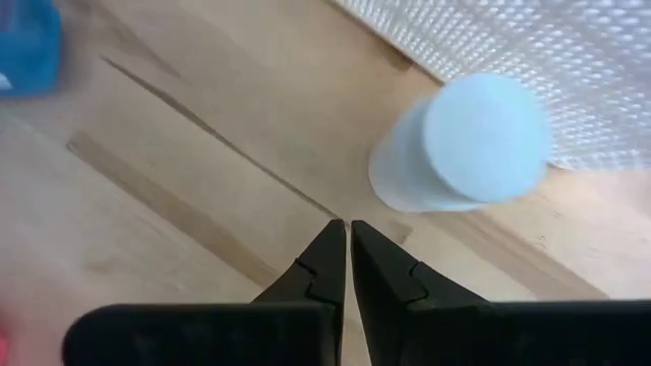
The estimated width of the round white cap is 3 cm.
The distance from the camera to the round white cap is 9 cm.
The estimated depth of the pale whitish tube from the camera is 9 cm.
